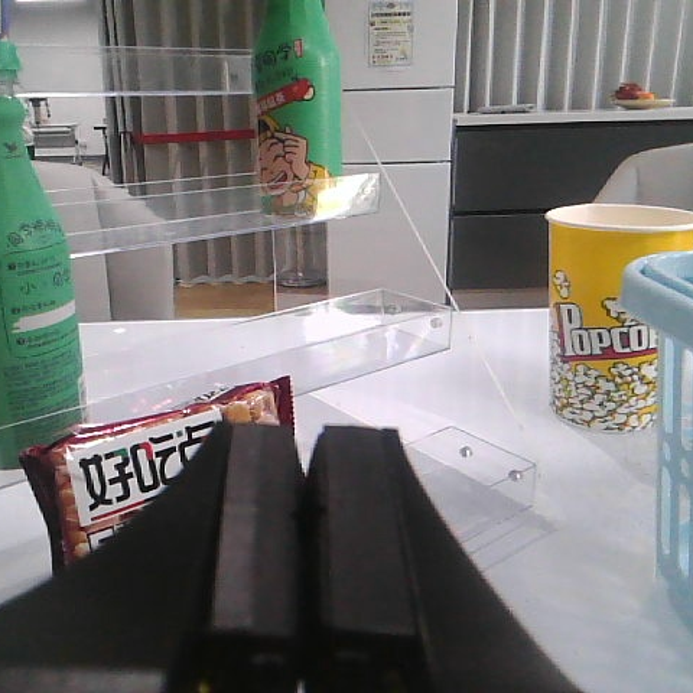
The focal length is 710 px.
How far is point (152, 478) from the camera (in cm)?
34.1
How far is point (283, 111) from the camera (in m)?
0.500
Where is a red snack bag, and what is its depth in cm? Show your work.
Pixel: (96, 477)
Opposite edges: (40, 510), (290, 401)
Span in the image = √((290 − 40)² + (510 − 401)²) = 273 px
True span ≈ 13.8 cm
Distance from the camera = focal length × true span / span in the image = 710 × 13.8 / 273 = 35.9 cm
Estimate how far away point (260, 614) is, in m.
0.072
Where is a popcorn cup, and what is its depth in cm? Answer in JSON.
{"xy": [602, 350], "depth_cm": 57.4}
